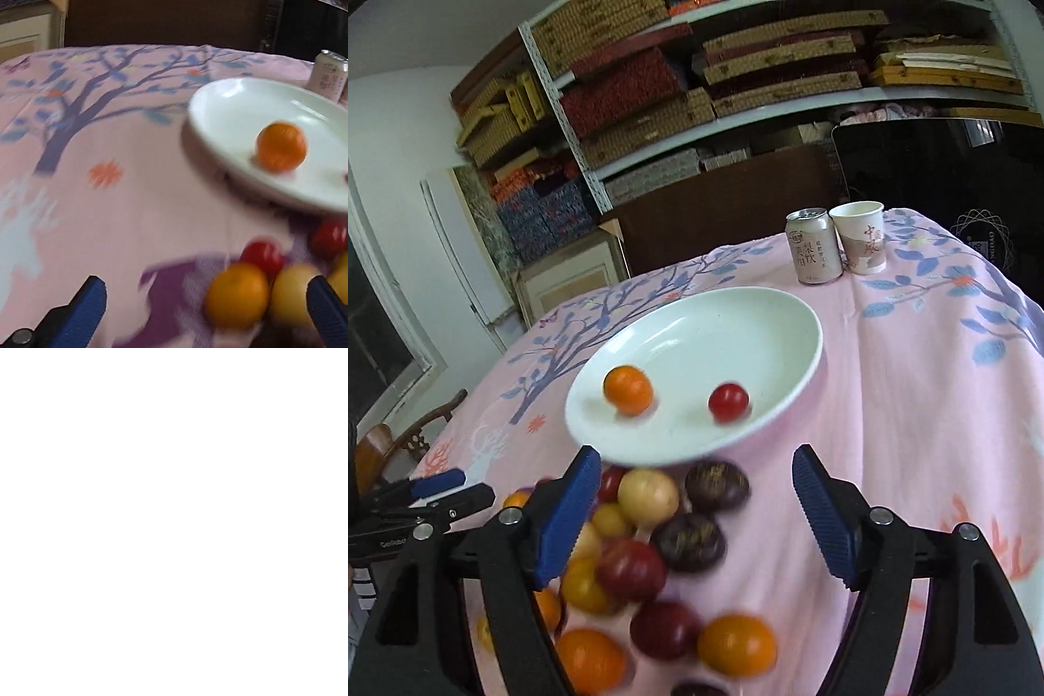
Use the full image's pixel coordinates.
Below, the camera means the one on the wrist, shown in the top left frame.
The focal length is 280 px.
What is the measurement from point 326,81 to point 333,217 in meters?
0.321

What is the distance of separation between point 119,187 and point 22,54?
107.0 centimetres

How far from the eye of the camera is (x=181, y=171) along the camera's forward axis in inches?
10.01

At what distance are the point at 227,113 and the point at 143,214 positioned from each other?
175 millimetres

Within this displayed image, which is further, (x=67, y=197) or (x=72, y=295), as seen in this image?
(x=67, y=197)

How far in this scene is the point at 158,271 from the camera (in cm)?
17.7

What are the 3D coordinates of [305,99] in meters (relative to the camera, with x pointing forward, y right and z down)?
(0.367, 0.190, -0.115)

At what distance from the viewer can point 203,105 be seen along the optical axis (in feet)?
0.986

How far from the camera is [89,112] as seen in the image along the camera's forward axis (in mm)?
327

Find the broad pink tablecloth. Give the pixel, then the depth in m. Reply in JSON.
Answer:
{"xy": [138, 198], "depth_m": 0.226}

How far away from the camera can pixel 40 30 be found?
3.042ft

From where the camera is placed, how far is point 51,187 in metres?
0.229

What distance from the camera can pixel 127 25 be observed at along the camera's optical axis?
1.009m

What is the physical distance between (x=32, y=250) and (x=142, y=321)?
3.81 inches

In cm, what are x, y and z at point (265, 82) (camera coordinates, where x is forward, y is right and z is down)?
(37.2, 12.9, -13.6)

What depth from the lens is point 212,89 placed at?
32.6 centimetres

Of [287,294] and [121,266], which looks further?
[121,266]

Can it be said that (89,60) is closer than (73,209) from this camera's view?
No
